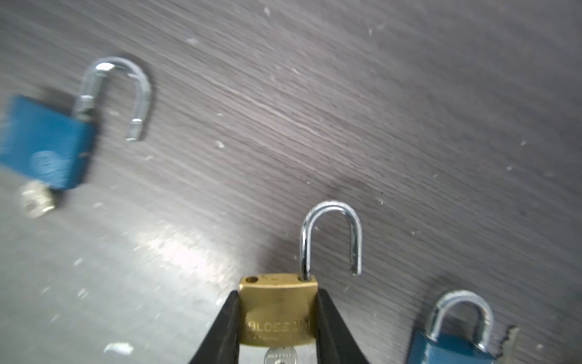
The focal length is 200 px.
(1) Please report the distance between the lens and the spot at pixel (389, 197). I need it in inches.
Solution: 4.4
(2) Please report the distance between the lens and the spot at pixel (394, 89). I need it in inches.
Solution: 4.3
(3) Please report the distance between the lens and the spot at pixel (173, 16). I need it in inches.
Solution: 4.3
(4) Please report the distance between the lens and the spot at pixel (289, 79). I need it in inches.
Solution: 4.3
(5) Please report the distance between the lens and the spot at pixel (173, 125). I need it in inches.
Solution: 4.4
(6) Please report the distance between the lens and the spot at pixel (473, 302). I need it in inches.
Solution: 4.1
